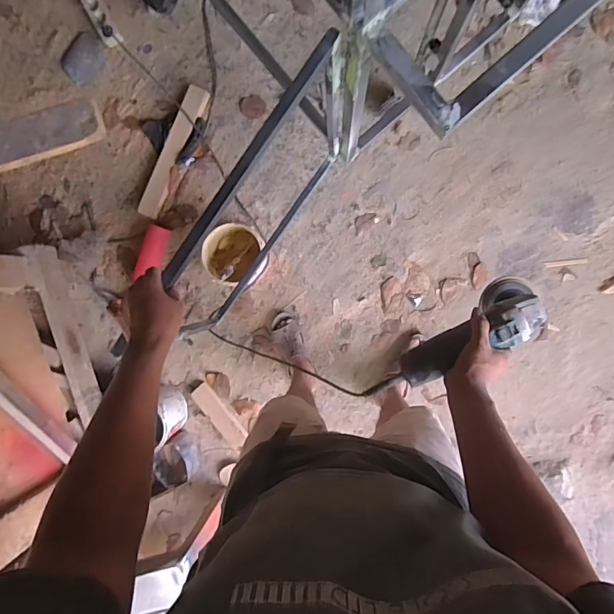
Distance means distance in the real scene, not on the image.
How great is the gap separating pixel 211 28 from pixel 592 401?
1.750m

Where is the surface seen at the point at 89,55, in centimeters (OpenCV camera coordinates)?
(-71.2, -82.7, 151.1)

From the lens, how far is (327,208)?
4.871 ft

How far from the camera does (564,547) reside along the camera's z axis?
1.322 ft

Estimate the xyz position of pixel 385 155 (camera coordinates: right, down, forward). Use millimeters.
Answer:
(264, -502, 1471)

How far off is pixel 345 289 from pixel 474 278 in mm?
431

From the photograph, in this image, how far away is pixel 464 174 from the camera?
1.453 metres

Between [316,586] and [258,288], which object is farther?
[258,288]

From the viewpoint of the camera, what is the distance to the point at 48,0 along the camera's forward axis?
1.567m

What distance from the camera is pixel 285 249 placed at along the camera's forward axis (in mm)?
1502

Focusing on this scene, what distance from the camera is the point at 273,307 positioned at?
1.506 metres

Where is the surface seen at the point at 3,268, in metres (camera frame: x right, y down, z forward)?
(-0.796, -0.100, 1.200)

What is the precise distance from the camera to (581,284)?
142.2cm

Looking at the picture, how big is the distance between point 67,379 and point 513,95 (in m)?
1.651

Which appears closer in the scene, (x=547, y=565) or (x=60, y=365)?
(x=547, y=565)

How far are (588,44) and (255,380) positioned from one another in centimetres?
154.9

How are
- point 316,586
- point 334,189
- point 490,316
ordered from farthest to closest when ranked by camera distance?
point 334,189 > point 490,316 > point 316,586

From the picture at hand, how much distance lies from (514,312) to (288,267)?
3.077 ft

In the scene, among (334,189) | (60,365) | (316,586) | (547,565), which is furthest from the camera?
(334,189)

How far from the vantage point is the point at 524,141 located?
4.690ft

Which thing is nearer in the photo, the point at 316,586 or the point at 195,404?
the point at 316,586

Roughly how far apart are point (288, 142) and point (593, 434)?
1.403m

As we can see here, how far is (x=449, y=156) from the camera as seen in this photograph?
1.461 metres
